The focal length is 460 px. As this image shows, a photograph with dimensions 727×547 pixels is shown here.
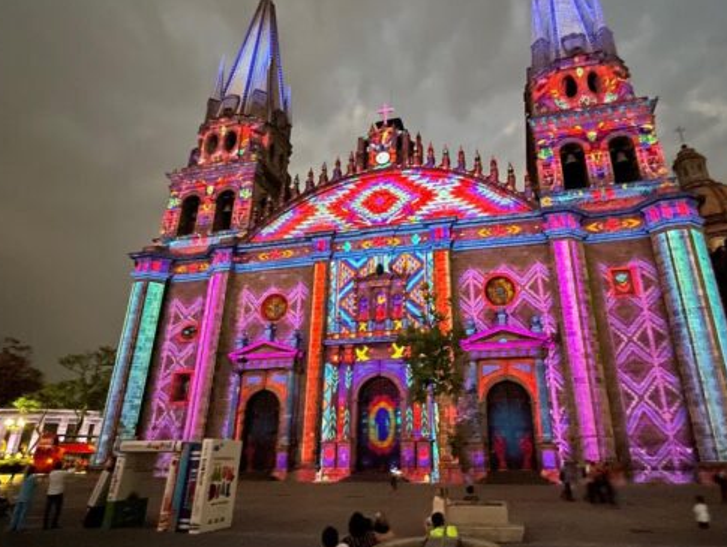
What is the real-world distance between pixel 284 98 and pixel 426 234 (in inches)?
839

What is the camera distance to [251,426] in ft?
79.4

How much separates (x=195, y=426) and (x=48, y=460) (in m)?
17.0

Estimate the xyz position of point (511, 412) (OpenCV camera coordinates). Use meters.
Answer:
(6.77, 6.25, 20.20)

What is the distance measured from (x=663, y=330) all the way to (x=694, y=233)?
15.3 feet

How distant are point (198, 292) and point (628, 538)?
2432 centimetres

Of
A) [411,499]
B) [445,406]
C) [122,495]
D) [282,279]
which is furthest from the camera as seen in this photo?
[282,279]

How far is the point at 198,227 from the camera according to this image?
30104 mm

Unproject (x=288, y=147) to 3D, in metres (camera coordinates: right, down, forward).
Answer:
(-5.68, -10.00, 36.64)

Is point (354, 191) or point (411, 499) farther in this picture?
point (354, 191)

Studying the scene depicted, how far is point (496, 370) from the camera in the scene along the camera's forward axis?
20534mm

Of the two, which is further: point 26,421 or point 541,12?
point 26,421

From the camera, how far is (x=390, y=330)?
2268 centimetres

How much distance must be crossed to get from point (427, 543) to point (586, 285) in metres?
18.1

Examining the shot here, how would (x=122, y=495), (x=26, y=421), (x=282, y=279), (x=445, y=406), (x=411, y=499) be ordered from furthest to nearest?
(x=26, y=421) > (x=282, y=279) > (x=445, y=406) > (x=411, y=499) > (x=122, y=495)

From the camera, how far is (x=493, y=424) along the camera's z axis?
20.3 metres

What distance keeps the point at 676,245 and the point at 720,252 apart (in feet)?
32.9

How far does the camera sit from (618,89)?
24.9 meters

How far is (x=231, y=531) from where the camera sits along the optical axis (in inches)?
429

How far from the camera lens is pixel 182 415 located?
25.0 m

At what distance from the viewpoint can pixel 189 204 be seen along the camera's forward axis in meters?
31.8

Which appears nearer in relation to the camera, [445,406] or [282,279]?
[445,406]

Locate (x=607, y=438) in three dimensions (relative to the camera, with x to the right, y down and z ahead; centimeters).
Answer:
(996, 666, 1779)
